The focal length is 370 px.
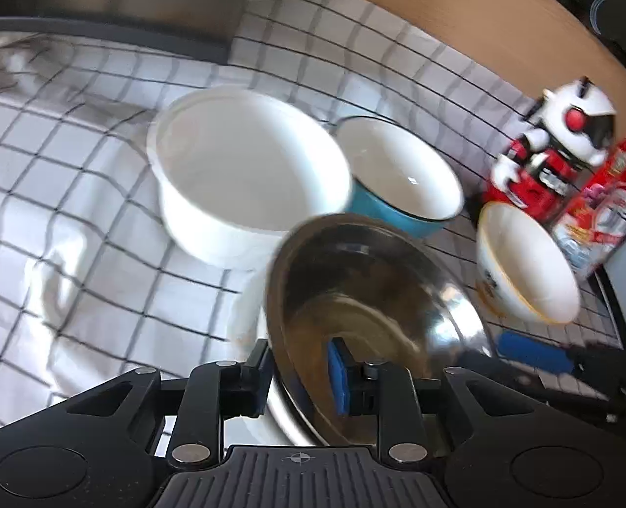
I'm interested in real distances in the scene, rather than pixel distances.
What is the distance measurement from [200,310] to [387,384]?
187 mm

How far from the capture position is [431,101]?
0.424 meters

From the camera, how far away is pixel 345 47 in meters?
0.379

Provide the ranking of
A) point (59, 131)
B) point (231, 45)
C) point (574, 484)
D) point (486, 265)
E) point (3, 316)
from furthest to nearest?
point (486, 265), point (231, 45), point (59, 131), point (3, 316), point (574, 484)

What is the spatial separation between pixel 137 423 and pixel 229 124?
260mm

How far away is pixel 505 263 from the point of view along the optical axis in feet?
1.244

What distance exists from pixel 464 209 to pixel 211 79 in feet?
1.153

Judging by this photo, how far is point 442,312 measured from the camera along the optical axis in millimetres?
183

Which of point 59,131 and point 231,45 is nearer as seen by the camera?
point 59,131

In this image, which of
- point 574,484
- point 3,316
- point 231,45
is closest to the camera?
point 574,484

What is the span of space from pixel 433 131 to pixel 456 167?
60 mm

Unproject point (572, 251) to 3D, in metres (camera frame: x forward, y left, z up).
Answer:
(0.404, -0.348, 0.004)

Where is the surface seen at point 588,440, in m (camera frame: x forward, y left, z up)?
(0.053, -0.058, -0.038)

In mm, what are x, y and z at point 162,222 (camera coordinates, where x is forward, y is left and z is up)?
(267, 116, 25)

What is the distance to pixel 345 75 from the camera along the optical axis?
37.1cm

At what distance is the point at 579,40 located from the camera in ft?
1.049

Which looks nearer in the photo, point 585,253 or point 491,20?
point 491,20

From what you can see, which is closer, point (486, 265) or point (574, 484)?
point (574, 484)

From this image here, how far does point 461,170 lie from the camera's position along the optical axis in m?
0.449

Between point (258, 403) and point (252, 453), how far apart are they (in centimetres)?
3.8

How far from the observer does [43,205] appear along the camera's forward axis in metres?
0.206

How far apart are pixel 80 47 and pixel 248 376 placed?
0.455 m

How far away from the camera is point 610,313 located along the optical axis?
1.452ft
